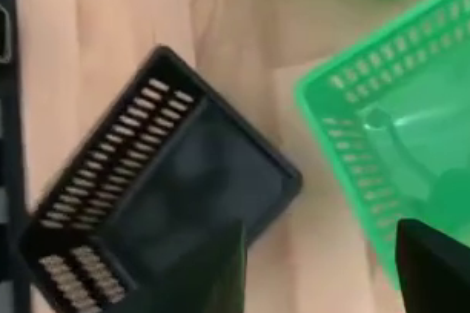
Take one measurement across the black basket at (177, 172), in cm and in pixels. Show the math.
True size ≈ 15.2 cm
Edge pixels: (52, 305), (235, 112)
Apparent size = √((235 − 52)² + (305 − 112)²) = 266 px
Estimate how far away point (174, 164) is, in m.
0.323
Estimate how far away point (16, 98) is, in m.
0.375
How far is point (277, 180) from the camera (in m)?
0.299
